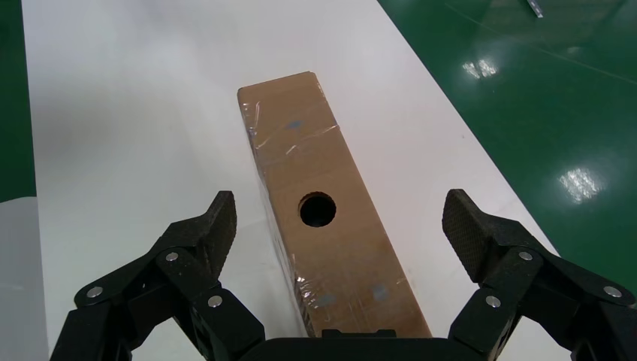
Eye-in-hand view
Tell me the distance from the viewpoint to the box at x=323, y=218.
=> roughly 17.2 centimeters
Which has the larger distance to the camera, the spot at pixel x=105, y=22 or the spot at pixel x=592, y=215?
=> the spot at pixel x=592, y=215
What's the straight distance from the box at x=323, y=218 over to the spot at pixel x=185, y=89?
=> roughly 40.8 centimeters
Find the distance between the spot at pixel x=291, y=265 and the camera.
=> roughly 15.1 centimeters
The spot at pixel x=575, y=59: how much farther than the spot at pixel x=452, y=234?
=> roughly 131.8 centimeters
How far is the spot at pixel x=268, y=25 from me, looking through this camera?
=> roughly 53.9 centimeters
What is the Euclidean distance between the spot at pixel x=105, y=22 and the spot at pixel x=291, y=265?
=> roughly 59.8 centimeters
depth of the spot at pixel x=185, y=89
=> roughly 48.8 centimeters
